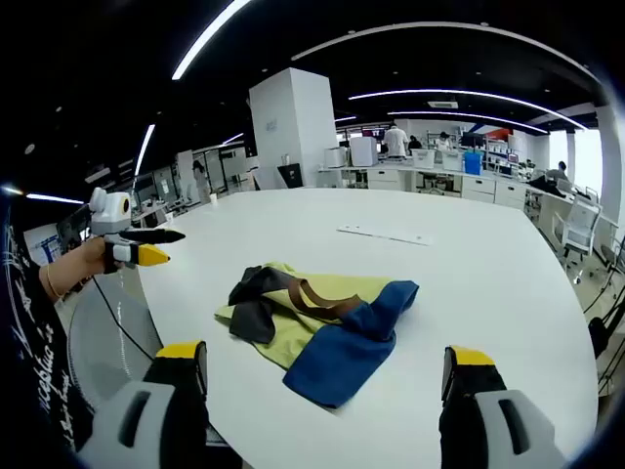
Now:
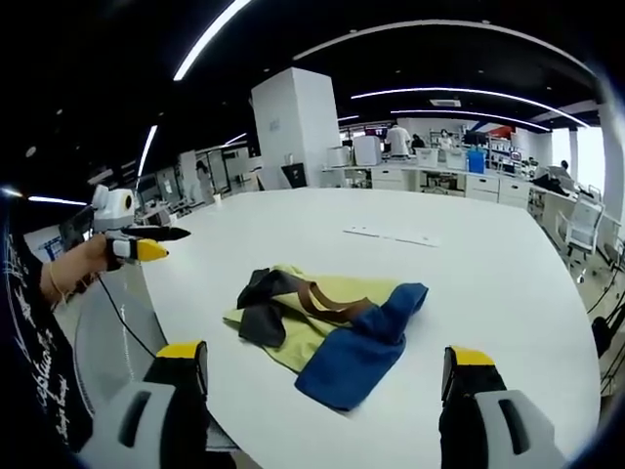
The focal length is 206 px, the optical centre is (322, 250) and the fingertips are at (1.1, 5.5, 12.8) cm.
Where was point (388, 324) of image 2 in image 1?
[378, 321]
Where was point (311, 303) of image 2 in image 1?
[301, 300]
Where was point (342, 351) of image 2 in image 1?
[331, 347]
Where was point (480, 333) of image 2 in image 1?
[474, 331]
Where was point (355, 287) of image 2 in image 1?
[346, 285]
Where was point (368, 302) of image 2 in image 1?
[358, 299]
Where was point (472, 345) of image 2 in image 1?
[471, 345]
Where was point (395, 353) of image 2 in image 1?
[385, 350]
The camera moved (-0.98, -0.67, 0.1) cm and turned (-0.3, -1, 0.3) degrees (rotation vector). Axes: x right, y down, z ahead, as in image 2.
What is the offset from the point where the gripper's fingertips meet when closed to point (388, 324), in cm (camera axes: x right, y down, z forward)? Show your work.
Same point in image 1: (378, 321)
Lens distortion: small
With the camera's turn undone = (378, 321) rotated by (0.3, 1, -0.3) degrees = (382, 320)
Shift in x = 382 - 388 = -6 px, too small to triangulate
Estimated depth: about 26.4 cm
Right of the camera: about 9.3 cm
Down from the camera: about 10.3 cm
From the fingertips = (right, down, depth) - fingertips = (9.3, 10.3, 26.4) - (1.1, 5.5, 12.8) = (8.2, 4.8, 13.6) cm
Between the fingers? no
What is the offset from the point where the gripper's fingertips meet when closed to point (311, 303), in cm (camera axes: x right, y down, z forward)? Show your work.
Same point in image 1: (301, 300)
Lens distortion: small
With the camera's turn undone = (301, 300) rotated by (0.3, 1, -0.3) degrees = (305, 299)
Shift in x = 305 - 311 = -6 px, too small to triangulate
Estimated depth: about 31.9 cm
Right of the camera = (x - centre x) * depth / focal length = (311 - 322) * 31.9 / 206 = -1.7 cm
Down from the camera = (y - centre y) * depth / focal length = (303 - 250) * 31.9 / 206 = 8.2 cm
From the fingertips = (right, down, depth) - fingertips = (-1.7, 8.2, 31.9) - (1.1, 5.5, 12.8) = (-2.8, 2.7, 19.1) cm
Between the fingers? no
